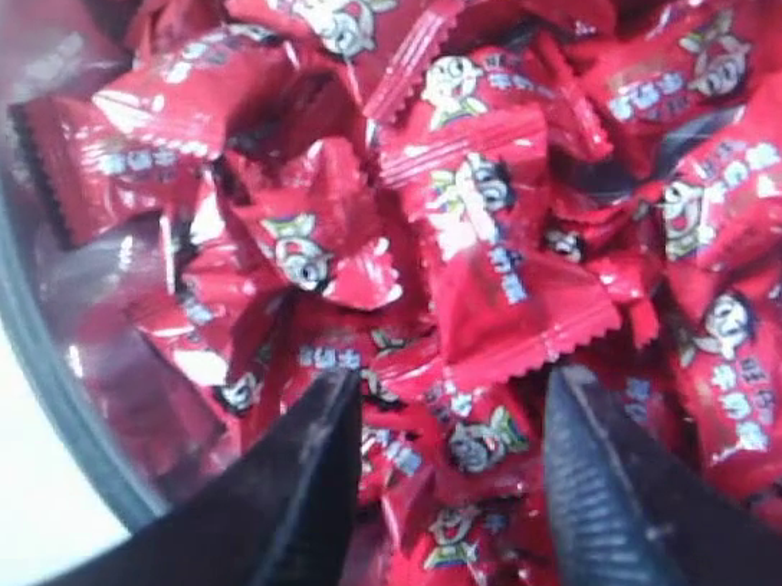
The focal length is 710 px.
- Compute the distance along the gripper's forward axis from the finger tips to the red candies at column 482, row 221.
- 8 millimeters.
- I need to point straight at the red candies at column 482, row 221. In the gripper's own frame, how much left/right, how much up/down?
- 5 millimeters to the right and 32 millimeters up.
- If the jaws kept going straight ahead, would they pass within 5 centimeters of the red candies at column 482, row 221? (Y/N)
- Y.
